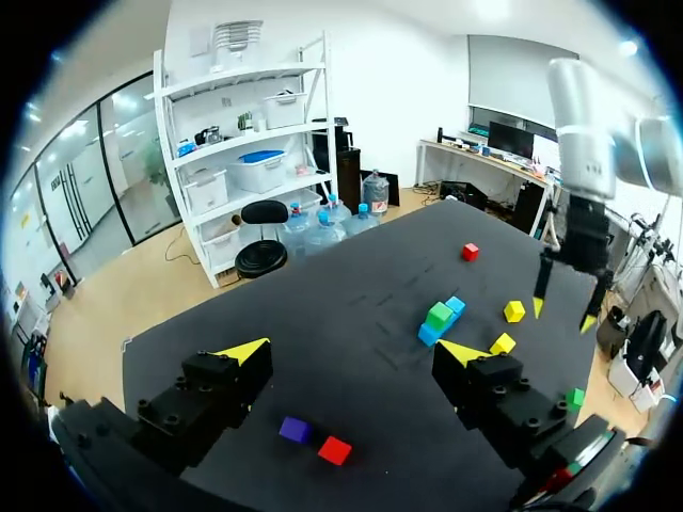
<question>Taking depth into account, what's the distance between pixel (226,124) and pixel (313,356)? A rough figure will do.</question>
<answer>6 feet</answer>
<question>Judge whether pixel (349,98) lies more than 3 feet away from the camera.</question>
<answer>Yes</answer>
<question>What's the z-distance of pixel (197,230) from the camera? A rough figure will do.</question>
<answer>4 feet</answer>
<question>the depth at pixel (336,89)? A rough figure will do.</question>
<answer>6 feet</answer>
<question>Compute the norm of the vector from pixel (349,98) to pixel (197,230). A rough figure will do.</question>
<answer>6 feet</answer>
